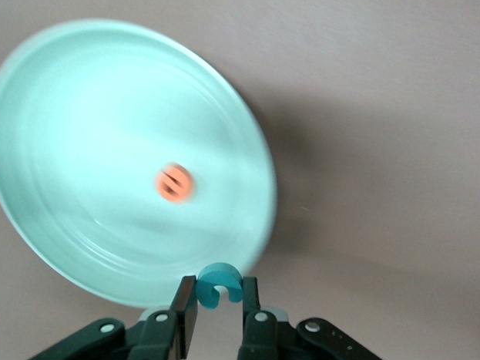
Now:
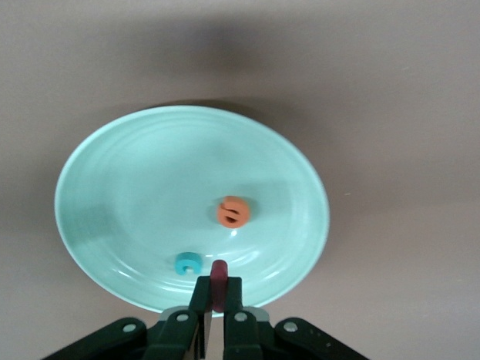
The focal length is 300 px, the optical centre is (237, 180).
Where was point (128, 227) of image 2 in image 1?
[63, 162]
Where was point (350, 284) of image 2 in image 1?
hidden
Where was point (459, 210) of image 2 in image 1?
[425, 273]
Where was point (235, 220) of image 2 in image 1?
[173, 192]
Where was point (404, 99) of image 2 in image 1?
[387, 114]
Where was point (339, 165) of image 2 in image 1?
[301, 168]
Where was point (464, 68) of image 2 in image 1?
[457, 100]
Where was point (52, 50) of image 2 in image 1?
out of view
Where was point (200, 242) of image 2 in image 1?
[132, 208]
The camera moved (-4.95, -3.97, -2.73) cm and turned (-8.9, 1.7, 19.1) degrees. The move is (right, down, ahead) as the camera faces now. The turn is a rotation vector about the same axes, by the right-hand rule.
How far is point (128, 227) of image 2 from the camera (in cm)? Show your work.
In image 1: (63, 162)
Lens distortion: small
Corrected for the turn = (63, 162) rotated by (8.9, -1.7, -19.1) degrees = (46, 176)
Disparity in x = 46 − 128 = -82 px
Pixels from centre = 46 − 237 = -191 px
Depth = (focal length × move right − pixels from centre × move ahead) / disparity = (300 × (-4.95) − (-191) × (-2.73)) / (-82) = (-1485 − 521.43) / (-82) = -2006.43 / (-82) = 24.5 cm
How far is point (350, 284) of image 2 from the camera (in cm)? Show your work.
In image 1: hidden, so can't triangulate
Estimated depth ≈ 29.6 cm
